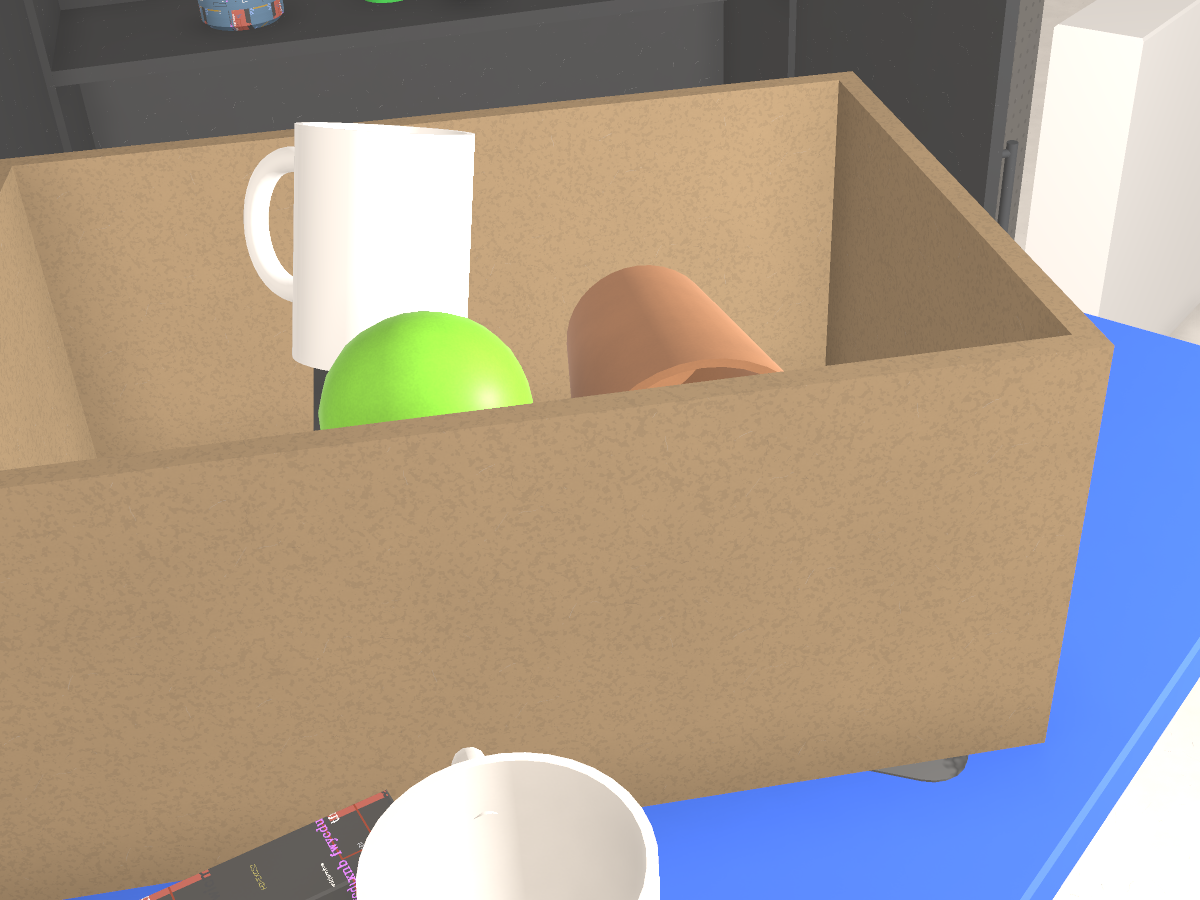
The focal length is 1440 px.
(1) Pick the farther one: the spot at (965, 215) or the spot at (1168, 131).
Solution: the spot at (1168, 131)
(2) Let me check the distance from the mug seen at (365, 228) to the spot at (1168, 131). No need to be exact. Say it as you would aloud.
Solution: one hundred ninety-six centimetres
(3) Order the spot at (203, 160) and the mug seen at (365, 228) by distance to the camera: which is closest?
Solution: the mug seen at (365, 228)
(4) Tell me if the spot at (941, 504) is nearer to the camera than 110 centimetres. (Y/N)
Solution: Y
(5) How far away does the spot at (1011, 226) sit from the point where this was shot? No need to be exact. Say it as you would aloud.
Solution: two hundred thirty-five centimetres
